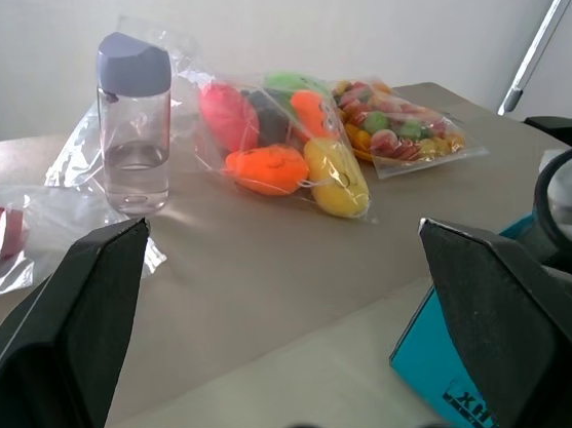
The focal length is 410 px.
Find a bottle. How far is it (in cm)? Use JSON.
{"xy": [132, 67], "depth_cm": 27.4}
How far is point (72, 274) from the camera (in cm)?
7.0
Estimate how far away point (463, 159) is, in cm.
51.4
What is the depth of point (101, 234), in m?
0.087
